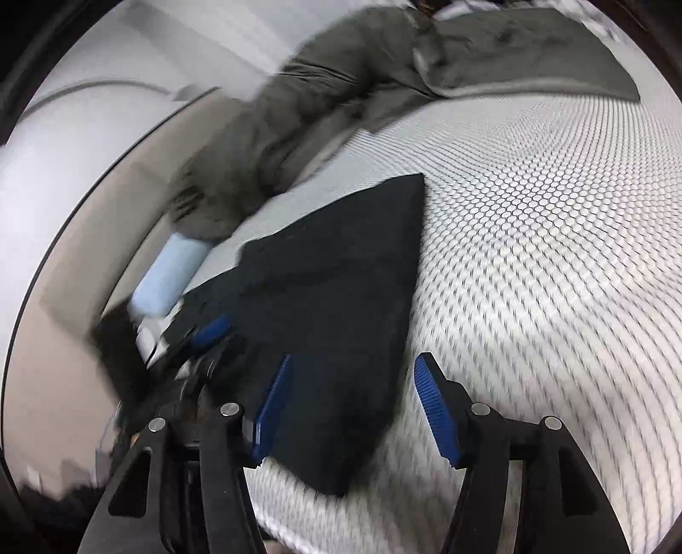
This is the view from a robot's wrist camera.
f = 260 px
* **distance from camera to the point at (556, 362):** 101 mm.
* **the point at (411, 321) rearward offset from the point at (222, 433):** 110 mm.
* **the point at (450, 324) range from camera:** 154 mm.
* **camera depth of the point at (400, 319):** 172 mm.
